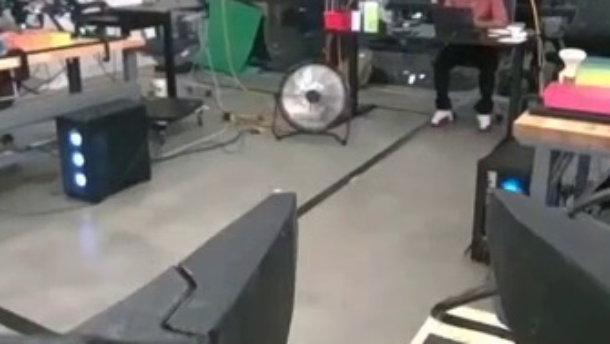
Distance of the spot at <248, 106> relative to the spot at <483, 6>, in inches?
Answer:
About 82.4 in.
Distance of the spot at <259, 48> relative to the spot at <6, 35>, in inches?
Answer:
About 101.9 in.
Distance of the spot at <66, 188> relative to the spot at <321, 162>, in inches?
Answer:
About 60.9 in.
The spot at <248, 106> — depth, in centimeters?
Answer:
About 497.7 cm.
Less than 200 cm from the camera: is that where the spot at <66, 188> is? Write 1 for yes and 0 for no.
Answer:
0
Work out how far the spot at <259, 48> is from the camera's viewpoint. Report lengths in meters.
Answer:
About 5.569 m.
